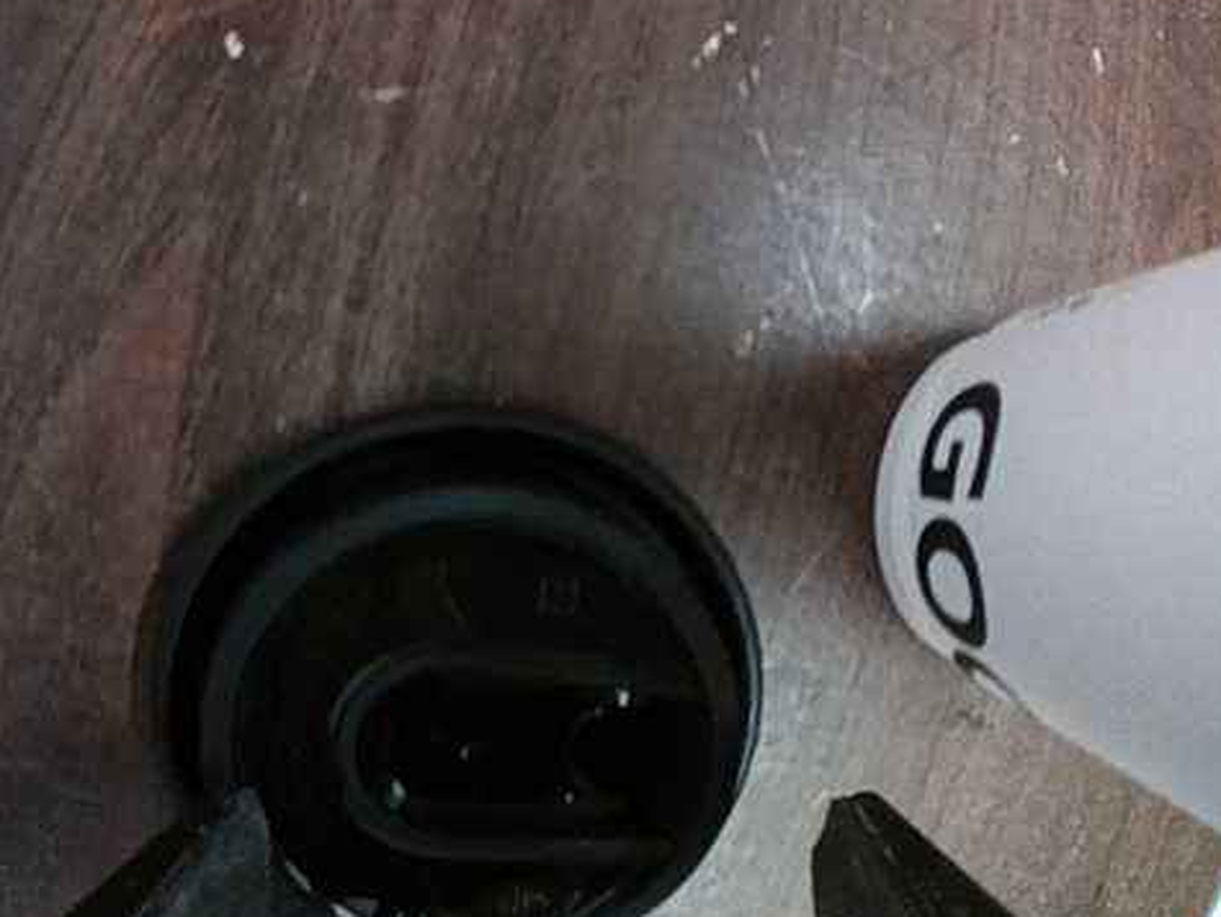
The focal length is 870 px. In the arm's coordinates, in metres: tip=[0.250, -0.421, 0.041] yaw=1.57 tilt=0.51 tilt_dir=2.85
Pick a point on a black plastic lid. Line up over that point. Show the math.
Black plastic lid: at (462, 681)
Going straight down, the gripper lands at: (529, 804)
Error right in the image ≈ -0.009 m
Error up in the image ≈ 0.018 m
Image right, in the arm's axes = (cos(yaw), sin(yaw)) = (cos(1.57), sin(1.57)) = (0.001, 1.000)
Image up, in the arm's axes = (-sin(yaw), cos(yaw)) = (-1.000, 0.001)
Move = error right × image right + error up × image up = -0.009 × (0.001, 1.000) + 0.018 × (-1.000, 0.001) = (-0.018, -0.009) m
Goal = tip + move = (0.250, -0.421) + (-0.018, -0.009) = (0.232, -0.430) m
Length of the move = √((-0.018)² + (-0.009)²) = 0.02012 m
Already lined up (within 0.02 m)? 0.02012 ≥ 0.02, so no
